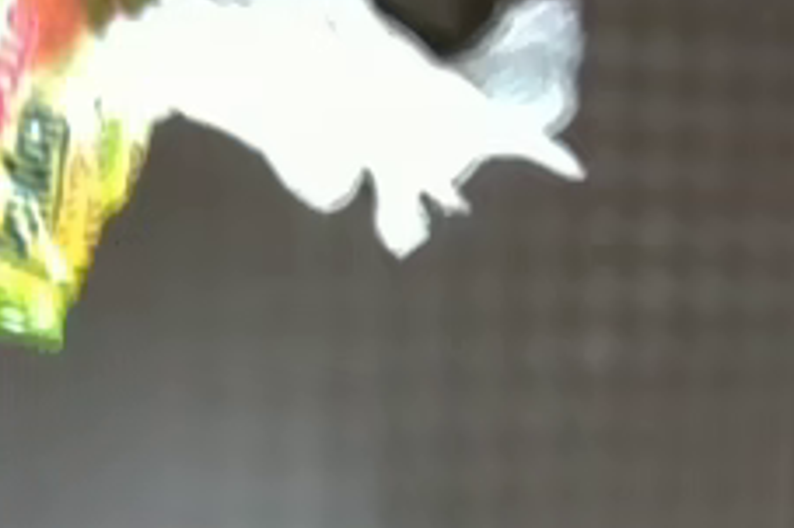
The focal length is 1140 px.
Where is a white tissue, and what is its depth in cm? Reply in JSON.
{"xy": [260, 50], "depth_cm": 27.7}
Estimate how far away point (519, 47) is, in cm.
31.1
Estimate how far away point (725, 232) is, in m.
0.344
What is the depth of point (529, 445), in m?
0.331
